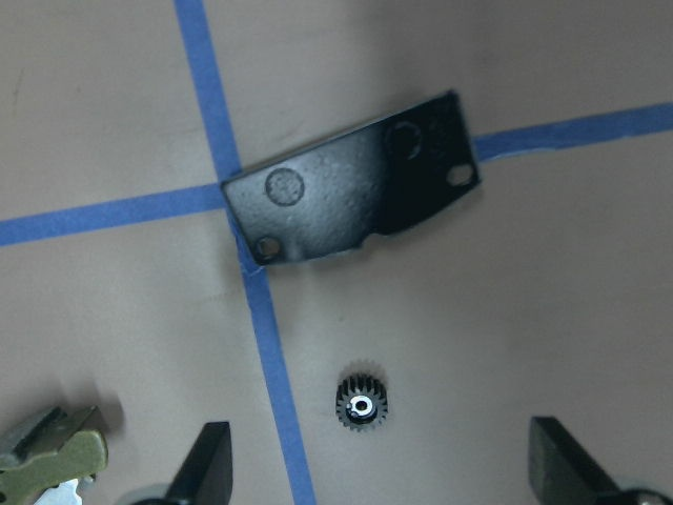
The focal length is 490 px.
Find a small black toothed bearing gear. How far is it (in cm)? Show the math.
Position in the image: (361, 394)
Opposite edges: (361, 374), (361, 430)
Apparent size = 430 - 374 = 56 px
Real size ~ 2.3 cm
Depth = focal length * real size / apparent size = 490 * 2.3 / 56 = 20.1 cm
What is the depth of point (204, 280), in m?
0.197
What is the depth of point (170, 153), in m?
0.183
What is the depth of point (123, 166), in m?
0.185
